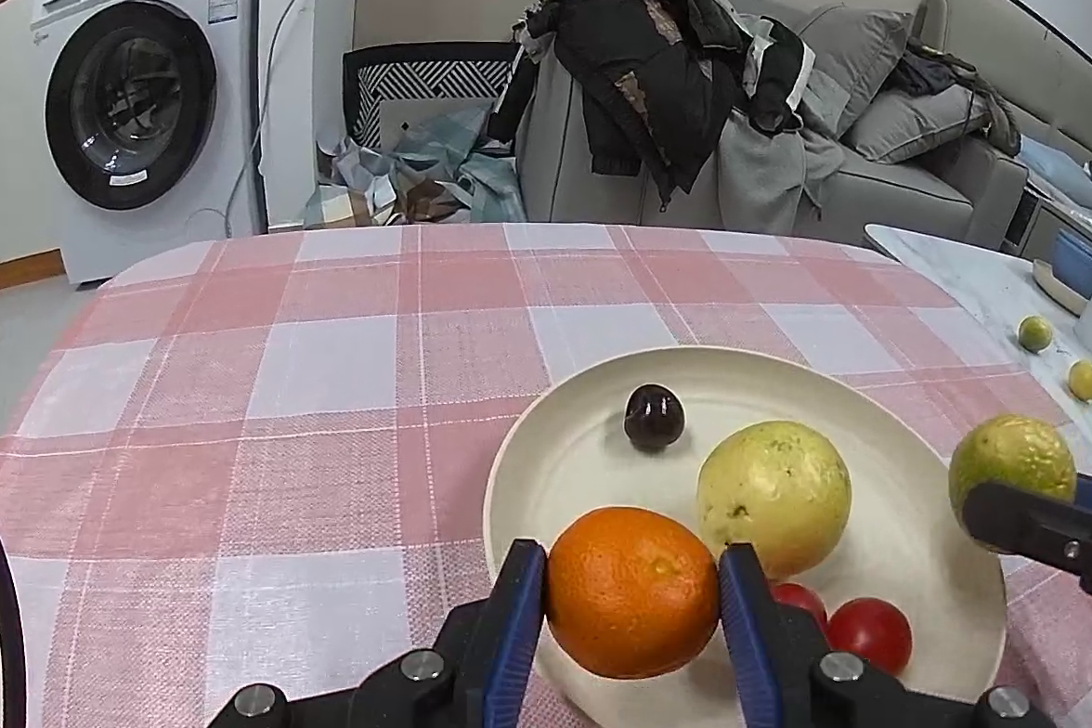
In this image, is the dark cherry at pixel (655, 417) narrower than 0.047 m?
Yep
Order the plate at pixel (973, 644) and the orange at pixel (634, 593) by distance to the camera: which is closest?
The orange
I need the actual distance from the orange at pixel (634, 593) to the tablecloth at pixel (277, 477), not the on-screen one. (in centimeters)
~16.4 cm
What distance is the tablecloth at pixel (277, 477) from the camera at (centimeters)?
~19.3 cm
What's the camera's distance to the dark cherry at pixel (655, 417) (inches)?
~8.9 in
